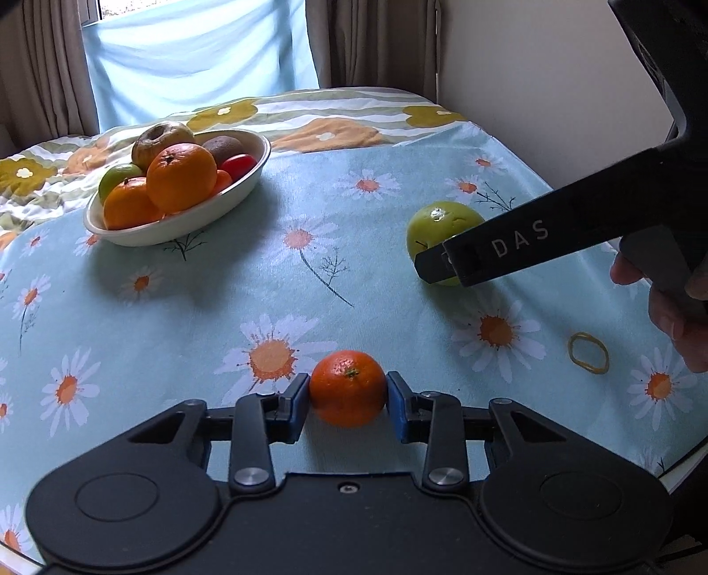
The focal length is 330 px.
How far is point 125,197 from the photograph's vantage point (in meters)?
0.21

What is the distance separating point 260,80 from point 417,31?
0.76 m

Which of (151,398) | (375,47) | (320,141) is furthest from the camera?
(375,47)

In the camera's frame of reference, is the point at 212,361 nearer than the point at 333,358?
No

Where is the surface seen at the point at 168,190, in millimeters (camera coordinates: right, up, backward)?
(-129, 83, -201)

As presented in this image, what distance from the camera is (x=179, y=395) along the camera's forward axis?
16.3 cm

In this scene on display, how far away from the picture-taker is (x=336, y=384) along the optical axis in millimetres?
131

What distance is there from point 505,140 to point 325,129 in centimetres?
60.0

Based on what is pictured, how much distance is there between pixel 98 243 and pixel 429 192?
0.33 meters

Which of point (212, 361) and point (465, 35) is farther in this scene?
point (465, 35)

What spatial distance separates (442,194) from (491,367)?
0.579 feet

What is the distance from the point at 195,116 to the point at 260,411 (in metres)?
1.24

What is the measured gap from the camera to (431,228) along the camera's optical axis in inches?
7.33

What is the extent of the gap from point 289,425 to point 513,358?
13.7 cm

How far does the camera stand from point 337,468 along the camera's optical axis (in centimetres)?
14.0

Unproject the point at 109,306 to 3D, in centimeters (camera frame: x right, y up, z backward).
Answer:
(-18.3, 0.0, -20.5)

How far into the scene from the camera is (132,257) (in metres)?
0.24

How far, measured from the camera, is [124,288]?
0.22 metres

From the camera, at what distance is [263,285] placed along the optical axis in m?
0.21

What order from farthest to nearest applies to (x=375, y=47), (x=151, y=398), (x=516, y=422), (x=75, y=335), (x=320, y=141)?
(x=375, y=47)
(x=320, y=141)
(x=75, y=335)
(x=151, y=398)
(x=516, y=422)

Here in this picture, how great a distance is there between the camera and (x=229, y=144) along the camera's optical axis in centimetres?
28.8

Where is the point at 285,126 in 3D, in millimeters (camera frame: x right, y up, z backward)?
(-184, 528, -850)
